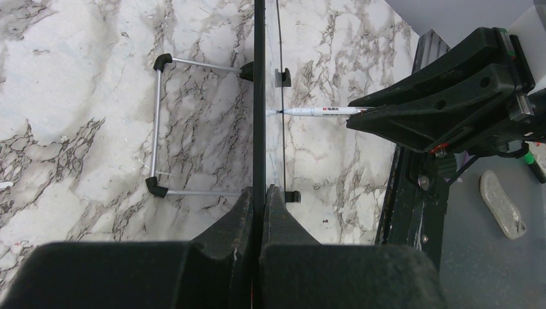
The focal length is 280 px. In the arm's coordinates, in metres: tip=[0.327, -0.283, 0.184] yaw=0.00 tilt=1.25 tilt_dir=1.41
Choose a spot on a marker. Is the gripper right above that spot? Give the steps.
Marker: pixel (308, 112)
Where the gripper would land: (194, 224)
Offset right in the image ≈ 0.076 m
Offset up in the image ≈ 0.099 m
Image right, in the arm's axes = (cos(yaw), sin(yaw)) = (cos(0.00), sin(0.00)) = (1.000, 0.000)
Image up, in the arm's axes = (-sin(yaw), cos(yaw)) = (0.000, 1.000)
Move = offset right × image right + offset up × image up = 0.076 × (1.000, 0.000) + 0.099 × (0.000, 1.000) = (0.076, 0.099) m
Target = tip + move = (0.327, -0.283) + (0.076, 0.099) = (0.403, -0.184) m
Length of the move = √(0.076² + 0.099²) = 0.125 m
Lined up (within 0.02 m)? 0.125 ≥ 0.02, so no
